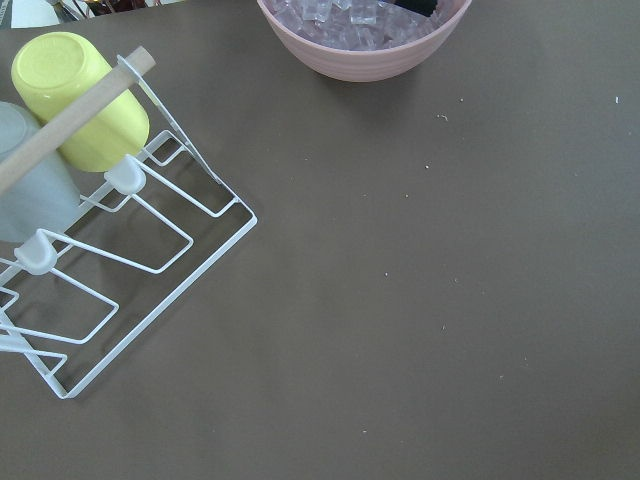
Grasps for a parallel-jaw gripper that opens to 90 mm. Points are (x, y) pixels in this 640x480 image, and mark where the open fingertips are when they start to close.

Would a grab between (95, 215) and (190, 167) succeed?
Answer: Yes

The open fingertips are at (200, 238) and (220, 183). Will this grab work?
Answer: No

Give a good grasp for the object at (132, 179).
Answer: [[142, 137], [172, 233]]

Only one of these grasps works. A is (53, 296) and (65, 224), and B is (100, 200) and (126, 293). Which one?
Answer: A

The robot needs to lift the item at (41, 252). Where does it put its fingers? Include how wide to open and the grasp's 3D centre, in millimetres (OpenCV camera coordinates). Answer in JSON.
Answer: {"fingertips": [[46, 295], [77, 223]], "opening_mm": 50, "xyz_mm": [-167, 10, 300]}

